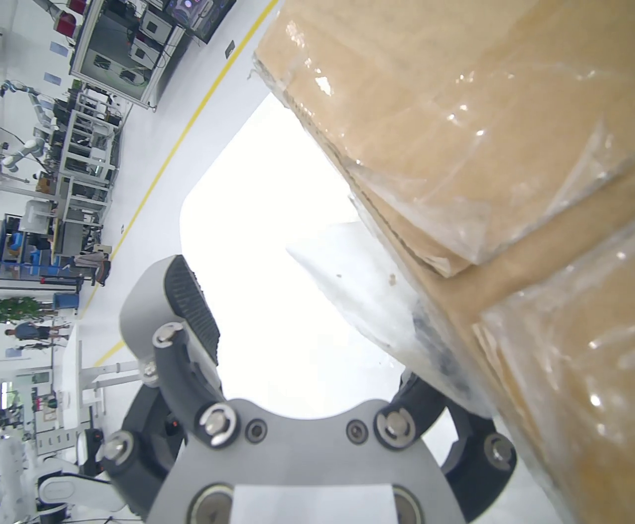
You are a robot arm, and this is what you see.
What is the direct line distance between point <269, 122> and point <253, 222> in centimetres? No need to be exact. Spell it out.
Fifteen centimetres.
What depth does the camera see point <139, 50> at in centimetres? No need to be exact. Spell it out.
Two hundred eleven centimetres.
Estimate the camera's range to point <110, 284>. Measure in centimetres. No need to be exact. Spell it out.
Three hundred seven centimetres.
Could you work out the distance between point <110, 284> and point <233, 90> in centimetres? No need to be exact. Spell it out.
Three hundred one centimetres.
Does the gap between the lens and point <233, 90> exceed 400 centimetres? Answer yes or no.
No.
Estimate the true distance between point <66, 282> and point <139, 50>. Measure in centimetres. No need to be exact. Spell it out.
Four hundred twenty-nine centimetres.
